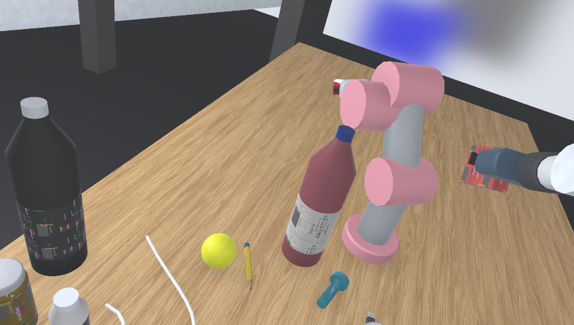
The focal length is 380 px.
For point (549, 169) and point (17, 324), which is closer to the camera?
point (549, 169)

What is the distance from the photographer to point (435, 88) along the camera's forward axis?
0.732 metres

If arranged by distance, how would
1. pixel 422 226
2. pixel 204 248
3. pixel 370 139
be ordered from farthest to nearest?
pixel 370 139, pixel 422 226, pixel 204 248

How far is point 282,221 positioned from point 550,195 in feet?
3.237

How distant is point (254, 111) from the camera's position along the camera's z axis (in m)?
1.272

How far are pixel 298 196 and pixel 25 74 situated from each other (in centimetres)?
245.0

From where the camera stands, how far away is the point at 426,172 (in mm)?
751

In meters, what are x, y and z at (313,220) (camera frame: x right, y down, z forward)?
(0.049, 0.109, 0.710)

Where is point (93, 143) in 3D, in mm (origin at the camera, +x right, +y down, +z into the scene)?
(-1028, -99, 2013)

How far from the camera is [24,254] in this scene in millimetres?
663

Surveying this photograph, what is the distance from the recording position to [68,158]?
21.35 inches

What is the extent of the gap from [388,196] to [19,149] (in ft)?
1.975

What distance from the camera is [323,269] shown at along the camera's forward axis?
0.793 metres

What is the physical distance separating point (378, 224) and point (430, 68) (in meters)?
0.336

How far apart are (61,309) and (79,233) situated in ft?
0.525

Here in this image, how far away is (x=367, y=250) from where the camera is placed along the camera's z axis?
819 mm

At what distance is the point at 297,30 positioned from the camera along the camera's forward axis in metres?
2.177

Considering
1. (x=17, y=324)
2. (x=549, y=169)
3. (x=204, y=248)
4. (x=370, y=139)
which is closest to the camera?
(x=549, y=169)

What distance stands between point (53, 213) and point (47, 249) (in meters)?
0.080

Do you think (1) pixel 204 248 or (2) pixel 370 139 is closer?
(1) pixel 204 248

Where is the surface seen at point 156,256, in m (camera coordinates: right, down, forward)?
(-0.247, 0.178, 0.718)

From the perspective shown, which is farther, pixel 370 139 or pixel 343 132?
pixel 370 139

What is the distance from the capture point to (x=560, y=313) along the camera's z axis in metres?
0.848
